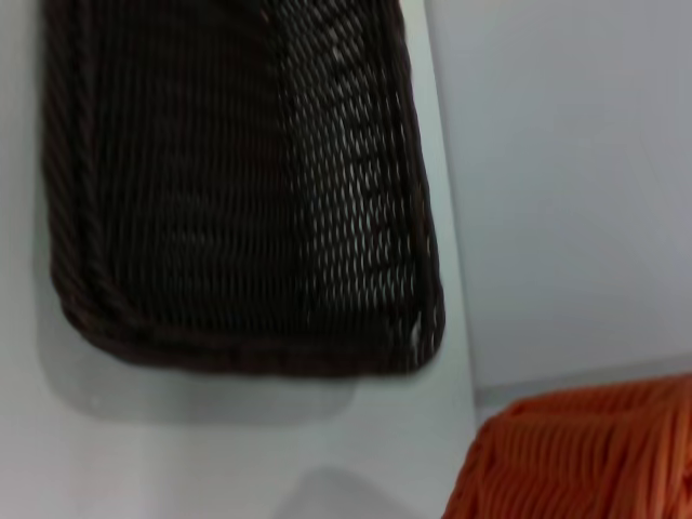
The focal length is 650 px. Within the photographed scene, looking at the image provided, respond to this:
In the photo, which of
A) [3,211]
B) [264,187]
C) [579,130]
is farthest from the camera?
[579,130]

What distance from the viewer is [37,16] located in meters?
0.329

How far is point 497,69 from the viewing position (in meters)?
0.658

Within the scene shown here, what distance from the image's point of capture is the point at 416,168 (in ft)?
1.427

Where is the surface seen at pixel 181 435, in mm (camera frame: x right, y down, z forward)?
(-90, 91, 343)

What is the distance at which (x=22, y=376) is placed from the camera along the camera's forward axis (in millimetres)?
287

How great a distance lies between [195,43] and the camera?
1.337ft

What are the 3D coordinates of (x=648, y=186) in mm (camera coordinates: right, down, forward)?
(252, -64, 565)

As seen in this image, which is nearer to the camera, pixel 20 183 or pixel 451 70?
pixel 20 183

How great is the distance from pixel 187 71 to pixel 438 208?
308mm

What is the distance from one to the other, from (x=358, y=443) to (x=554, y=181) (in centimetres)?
31.6

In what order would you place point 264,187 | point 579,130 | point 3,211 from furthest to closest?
point 579,130 > point 264,187 > point 3,211

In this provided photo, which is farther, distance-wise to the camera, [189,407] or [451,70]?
[451,70]

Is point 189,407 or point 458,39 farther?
point 458,39

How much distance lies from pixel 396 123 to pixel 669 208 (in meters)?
0.271

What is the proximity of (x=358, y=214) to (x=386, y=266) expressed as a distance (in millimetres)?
42

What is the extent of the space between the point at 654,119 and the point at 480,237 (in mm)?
187

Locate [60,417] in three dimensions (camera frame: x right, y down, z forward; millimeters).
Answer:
(-131, 70, 296)

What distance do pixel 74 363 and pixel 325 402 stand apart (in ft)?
0.580

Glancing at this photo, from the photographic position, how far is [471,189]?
666 mm

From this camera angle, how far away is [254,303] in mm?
395

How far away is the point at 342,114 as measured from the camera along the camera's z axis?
45.7 centimetres

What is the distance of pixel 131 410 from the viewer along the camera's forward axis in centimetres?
32.4
